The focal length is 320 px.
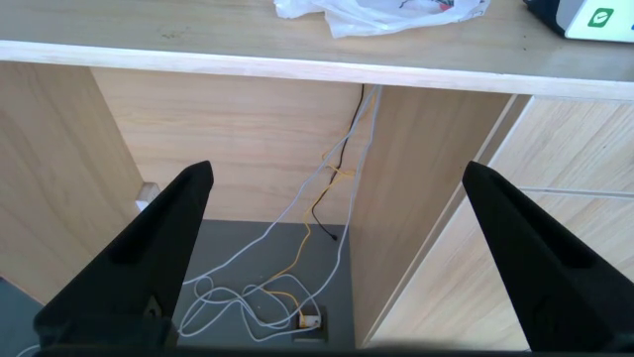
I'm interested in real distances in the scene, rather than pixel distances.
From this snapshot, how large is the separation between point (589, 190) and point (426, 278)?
27.2 cm

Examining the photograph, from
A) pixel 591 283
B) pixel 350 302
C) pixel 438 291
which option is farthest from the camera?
pixel 350 302

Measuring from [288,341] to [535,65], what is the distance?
3.248 ft

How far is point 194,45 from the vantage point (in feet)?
0.896

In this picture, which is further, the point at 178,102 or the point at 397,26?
the point at 178,102

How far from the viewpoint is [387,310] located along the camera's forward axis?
0.706 metres

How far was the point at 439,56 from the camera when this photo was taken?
0.950 feet

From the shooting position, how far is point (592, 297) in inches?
2.89

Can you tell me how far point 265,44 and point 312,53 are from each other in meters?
0.042

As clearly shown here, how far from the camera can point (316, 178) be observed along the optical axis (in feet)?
3.595

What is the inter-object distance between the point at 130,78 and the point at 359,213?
0.748m

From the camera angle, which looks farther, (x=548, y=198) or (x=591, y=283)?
(x=548, y=198)

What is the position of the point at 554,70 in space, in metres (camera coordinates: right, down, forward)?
(0.207, -0.098, 0.288)

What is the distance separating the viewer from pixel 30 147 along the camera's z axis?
26.17 inches

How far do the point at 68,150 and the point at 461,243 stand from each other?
0.857m

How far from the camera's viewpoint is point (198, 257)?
3.877 feet

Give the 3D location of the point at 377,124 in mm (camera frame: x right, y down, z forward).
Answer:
(158, -152, 863)

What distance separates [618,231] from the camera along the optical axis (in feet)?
1.487

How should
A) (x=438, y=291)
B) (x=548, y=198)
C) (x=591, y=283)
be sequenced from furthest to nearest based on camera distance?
(x=438, y=291)
(x=548, y=198)
(x=591, y=283)

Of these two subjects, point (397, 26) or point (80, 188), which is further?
point (80, 188)

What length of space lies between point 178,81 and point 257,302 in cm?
71.5

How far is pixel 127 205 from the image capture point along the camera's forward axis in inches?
40.29

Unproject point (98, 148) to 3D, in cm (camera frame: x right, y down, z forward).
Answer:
(-58.2, -9.2, 87.4)
